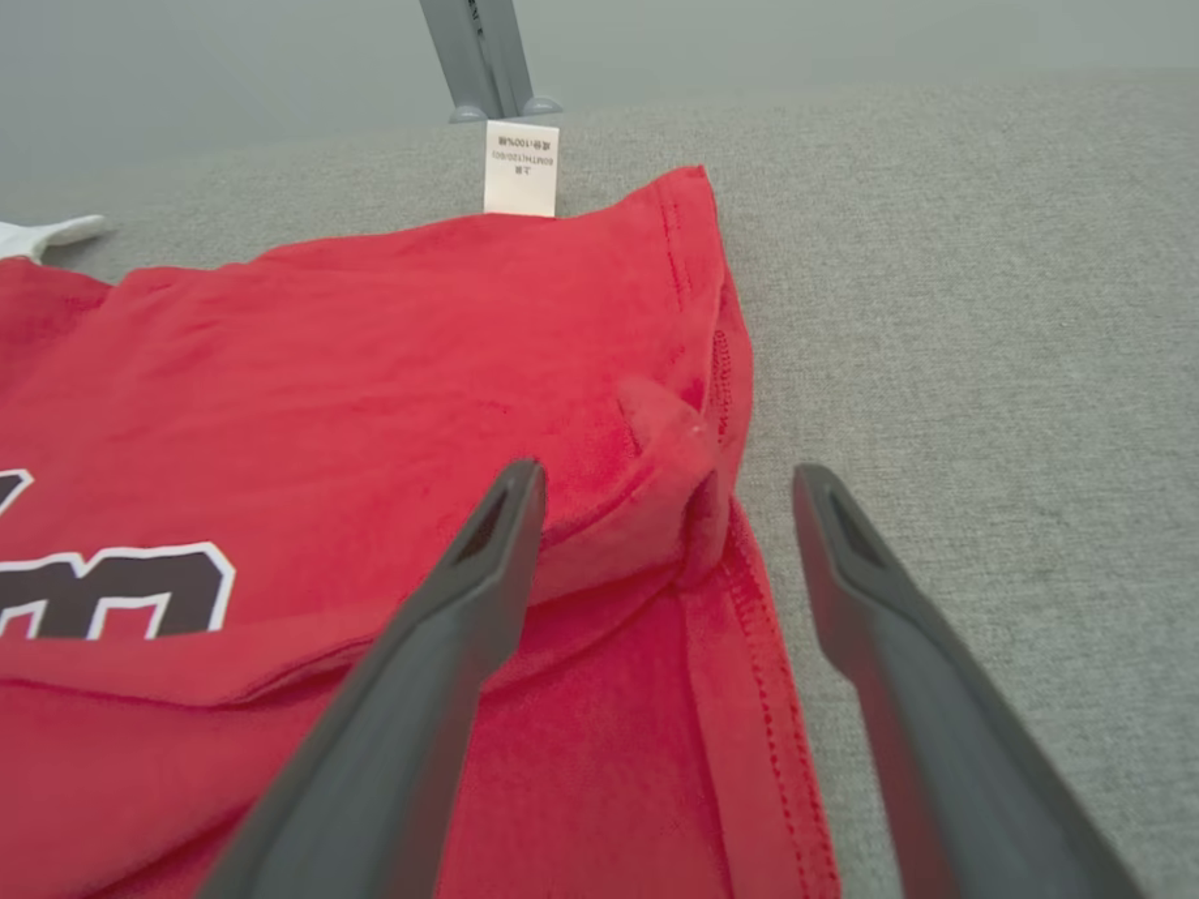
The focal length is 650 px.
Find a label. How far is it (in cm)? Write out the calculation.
Position in the image: (519, 172)
Opposite edges: (519, 213), (522, 125)
Size in pixels = √((522 − 519)² + (213 − 125)²) = 88 px
Physical size ≈ 3.0 cm
Distance = focal length × physical size ÷ size in pixels = 650 × 3.0 ÷ 88 = 22.2 cm
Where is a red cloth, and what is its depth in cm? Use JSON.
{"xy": [275, 407], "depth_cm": 19.1}
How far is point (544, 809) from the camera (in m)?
0.126
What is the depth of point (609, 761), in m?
0.131
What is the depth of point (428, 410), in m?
0.186
